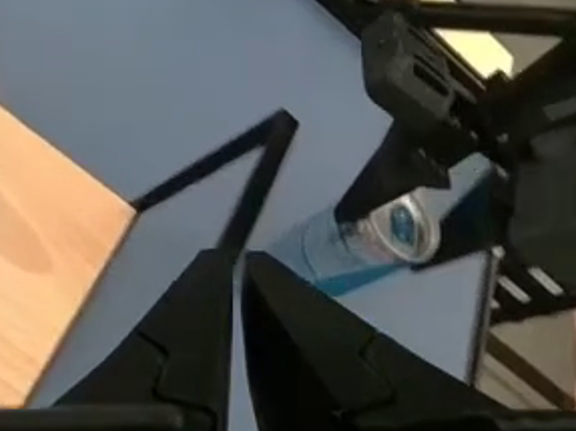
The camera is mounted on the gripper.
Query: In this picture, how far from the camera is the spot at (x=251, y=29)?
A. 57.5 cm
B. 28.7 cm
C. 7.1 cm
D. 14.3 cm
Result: A.
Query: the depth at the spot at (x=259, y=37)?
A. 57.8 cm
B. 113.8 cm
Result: A.
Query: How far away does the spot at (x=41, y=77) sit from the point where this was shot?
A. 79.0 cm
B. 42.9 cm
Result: B.
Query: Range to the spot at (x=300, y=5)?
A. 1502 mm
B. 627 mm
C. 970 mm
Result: B.
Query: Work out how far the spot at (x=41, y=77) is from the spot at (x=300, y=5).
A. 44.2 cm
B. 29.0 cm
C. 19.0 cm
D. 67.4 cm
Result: B.
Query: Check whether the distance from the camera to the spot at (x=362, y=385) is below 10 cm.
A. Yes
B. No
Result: A.
